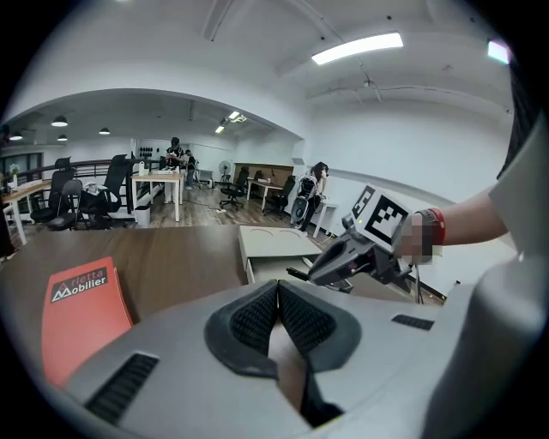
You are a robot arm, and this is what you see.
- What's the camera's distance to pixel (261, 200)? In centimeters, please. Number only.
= 469.7
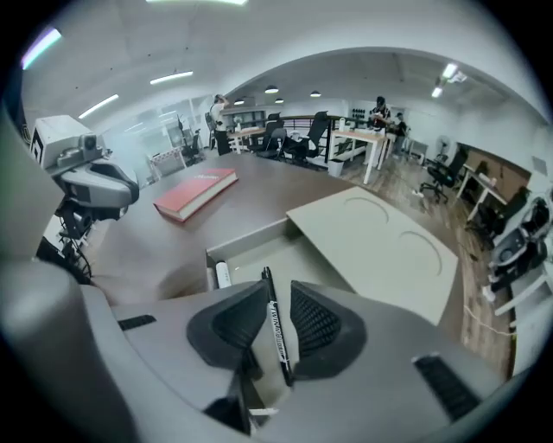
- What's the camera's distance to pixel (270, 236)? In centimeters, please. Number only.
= 20.8
